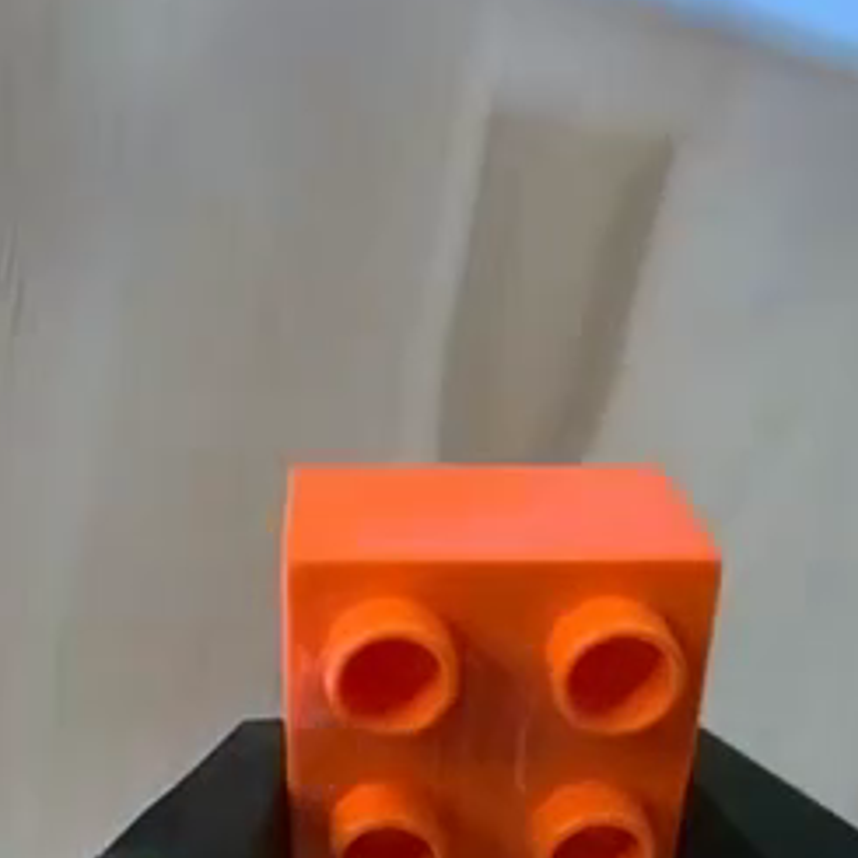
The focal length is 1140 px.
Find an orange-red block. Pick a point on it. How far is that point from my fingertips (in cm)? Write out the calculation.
Where the fingertips would meet: pixel (470, 783), depth ≈ 11.0 cm
Orange-red block: pixel (492, 586), depth ≈ 7.7 cm
Ahead = object depth - fingertip depth = 7.7 - 11.0 = -3.3 cm
Right of the fingertips ≈ -0.2 cm
Down from the fingertips ≈ -1.9 cm
Straight-line distance = sqrt(ahead^2 + right^2 + down^2) = sqrt((-3.3)^2 + (-0.2)^2 + (-1.9)^2) = 3.8 cm
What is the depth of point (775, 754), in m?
0.19
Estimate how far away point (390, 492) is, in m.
0.09
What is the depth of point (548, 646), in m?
0.08
